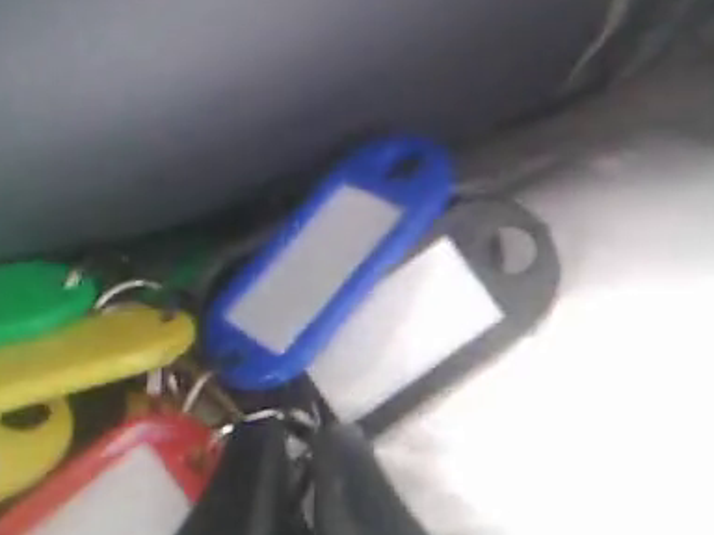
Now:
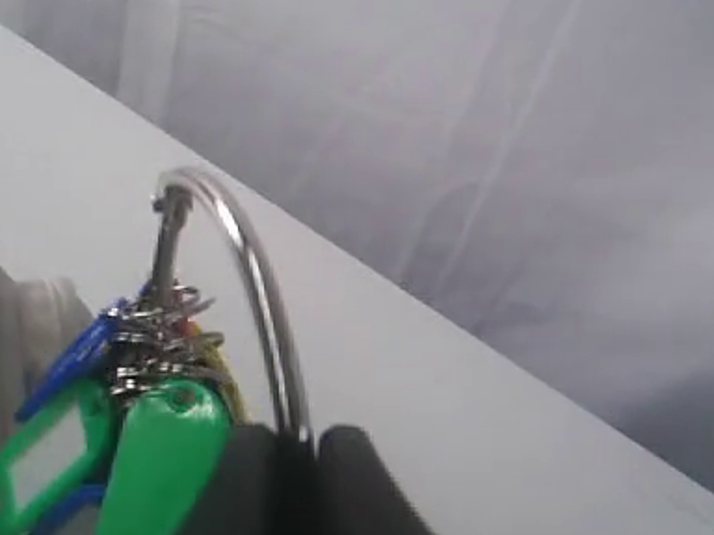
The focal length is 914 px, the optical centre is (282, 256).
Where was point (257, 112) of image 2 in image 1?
out of view
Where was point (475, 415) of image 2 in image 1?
out of view
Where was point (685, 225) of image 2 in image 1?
out of view
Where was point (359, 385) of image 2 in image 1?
out of view
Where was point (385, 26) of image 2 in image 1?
out of view
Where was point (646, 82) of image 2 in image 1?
out of view
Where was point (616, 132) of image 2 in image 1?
out of view
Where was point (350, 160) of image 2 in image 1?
out of view
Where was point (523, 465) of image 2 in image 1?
out of view
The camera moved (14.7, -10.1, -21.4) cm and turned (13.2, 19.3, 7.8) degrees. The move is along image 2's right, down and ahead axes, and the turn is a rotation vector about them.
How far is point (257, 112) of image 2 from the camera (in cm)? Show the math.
Match in image 1: out of view, so can't triangulate
Depth by eye ≈ 81.1 cm
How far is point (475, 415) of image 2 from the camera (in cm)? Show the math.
Match in image 1: out of view, so can't triangulate
Depth by eye ≈ 62.4 cm
